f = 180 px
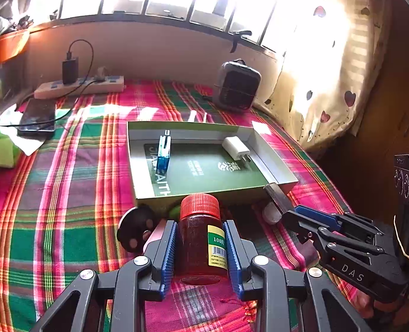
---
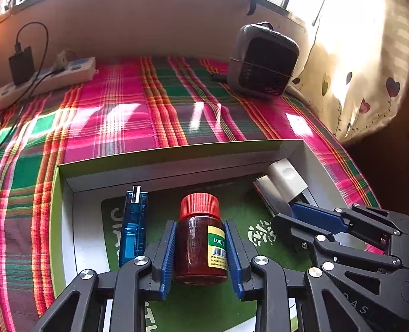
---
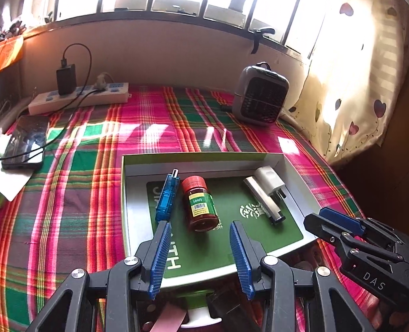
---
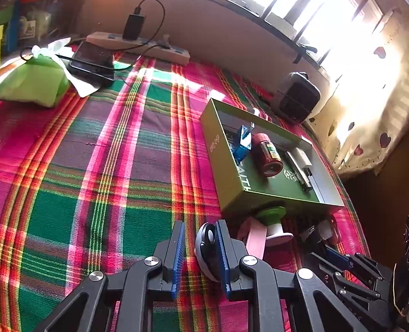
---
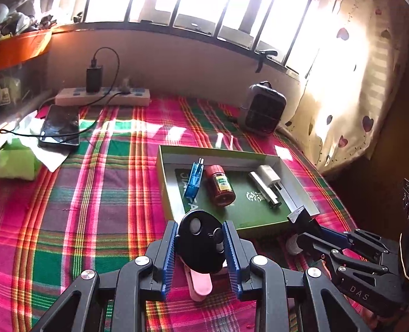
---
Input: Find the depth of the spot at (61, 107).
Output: 29.3 cm.
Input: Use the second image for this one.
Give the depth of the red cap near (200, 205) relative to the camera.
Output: 11.3 cm.
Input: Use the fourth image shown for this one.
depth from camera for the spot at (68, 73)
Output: 13.5 cm.
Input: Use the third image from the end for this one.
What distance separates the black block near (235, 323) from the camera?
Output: 10.4 cm.
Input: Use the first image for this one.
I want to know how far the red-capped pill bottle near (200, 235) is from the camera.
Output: 9.7 cm.
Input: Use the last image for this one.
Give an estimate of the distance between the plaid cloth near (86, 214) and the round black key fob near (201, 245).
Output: 15.2 cm.
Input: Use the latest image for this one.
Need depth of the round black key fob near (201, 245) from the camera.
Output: 10.8 cm.
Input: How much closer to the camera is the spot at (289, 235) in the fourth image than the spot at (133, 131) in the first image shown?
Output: 12.3 cm.
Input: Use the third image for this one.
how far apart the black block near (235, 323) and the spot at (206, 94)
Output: 51.2 cm.
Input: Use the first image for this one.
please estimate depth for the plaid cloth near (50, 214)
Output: 14.4 cm.
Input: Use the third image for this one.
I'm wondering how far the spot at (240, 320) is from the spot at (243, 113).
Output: 37.9 cm.
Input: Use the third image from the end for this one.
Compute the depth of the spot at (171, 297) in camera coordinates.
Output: 11.7 cm.
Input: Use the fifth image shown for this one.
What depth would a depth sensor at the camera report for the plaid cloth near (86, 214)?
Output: 17.6 cm.
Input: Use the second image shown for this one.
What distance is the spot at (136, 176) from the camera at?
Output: 13.5 cm.
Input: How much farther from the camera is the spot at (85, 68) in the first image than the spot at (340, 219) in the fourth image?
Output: 13.2 cm.
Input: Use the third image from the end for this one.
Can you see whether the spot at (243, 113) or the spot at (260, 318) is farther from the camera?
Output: The spot at (243, 113).
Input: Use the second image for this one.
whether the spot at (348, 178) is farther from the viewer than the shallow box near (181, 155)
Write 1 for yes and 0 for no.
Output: 1
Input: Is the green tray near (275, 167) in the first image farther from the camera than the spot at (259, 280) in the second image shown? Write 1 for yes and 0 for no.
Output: 1
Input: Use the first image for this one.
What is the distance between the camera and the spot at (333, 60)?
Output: 49.3 cm.
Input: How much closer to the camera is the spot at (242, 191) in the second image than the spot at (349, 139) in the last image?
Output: 38.9 cm.
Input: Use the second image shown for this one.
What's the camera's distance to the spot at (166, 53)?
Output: 36.8 cm.
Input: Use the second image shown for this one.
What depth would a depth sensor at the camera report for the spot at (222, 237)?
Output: 10.1 cm.
